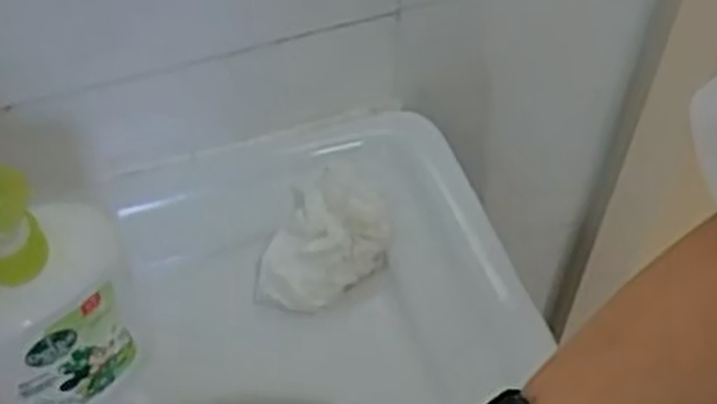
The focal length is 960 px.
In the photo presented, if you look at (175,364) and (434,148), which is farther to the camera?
(434,148)

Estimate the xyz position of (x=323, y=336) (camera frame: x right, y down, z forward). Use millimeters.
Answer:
(-20, 78, 550)

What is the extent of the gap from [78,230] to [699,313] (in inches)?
10.97

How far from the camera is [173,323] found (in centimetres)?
53.8

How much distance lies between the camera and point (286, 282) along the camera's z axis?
1.758 feet

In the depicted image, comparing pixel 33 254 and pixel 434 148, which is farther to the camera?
pixel 434 148

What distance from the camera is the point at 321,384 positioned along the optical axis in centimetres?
53.6

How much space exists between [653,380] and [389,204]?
0.842 feet

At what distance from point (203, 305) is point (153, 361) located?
0.144 feet

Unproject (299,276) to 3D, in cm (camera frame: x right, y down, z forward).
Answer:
(-3.3, 4.2, 54.0)

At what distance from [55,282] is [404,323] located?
0.206 m

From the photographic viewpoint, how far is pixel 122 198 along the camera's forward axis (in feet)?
1.876

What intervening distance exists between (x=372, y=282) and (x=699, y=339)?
25.5cm

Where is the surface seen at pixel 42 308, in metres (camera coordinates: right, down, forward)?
(-0.143, 0.048, 0.432)

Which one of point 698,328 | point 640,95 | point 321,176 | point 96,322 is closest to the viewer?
point 698,328

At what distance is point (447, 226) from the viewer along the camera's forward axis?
56.4 centimetres

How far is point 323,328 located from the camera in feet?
1.807

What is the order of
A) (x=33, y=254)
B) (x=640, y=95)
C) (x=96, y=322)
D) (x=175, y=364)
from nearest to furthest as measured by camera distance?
(x=33, y=254)
(x=96, y=322)
(x=175, y=364)
(x=640, y=95)

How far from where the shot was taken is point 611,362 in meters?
0.335

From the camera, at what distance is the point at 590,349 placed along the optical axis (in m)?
0.344

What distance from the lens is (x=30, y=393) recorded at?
0.458 m

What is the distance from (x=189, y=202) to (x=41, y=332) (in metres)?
0.162

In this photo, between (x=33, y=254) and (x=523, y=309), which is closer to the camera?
(x=33, y=254)
